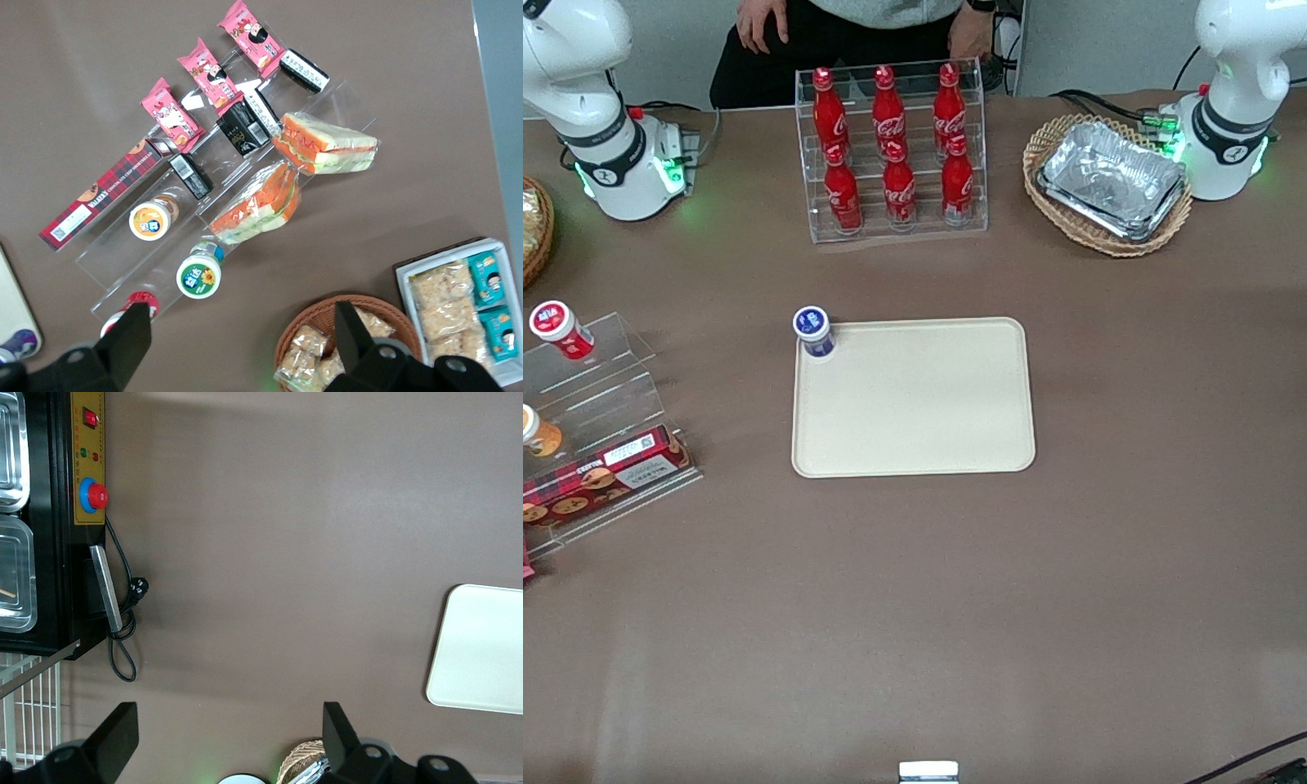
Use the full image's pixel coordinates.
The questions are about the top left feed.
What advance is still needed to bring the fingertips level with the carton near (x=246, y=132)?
0.316 metres.
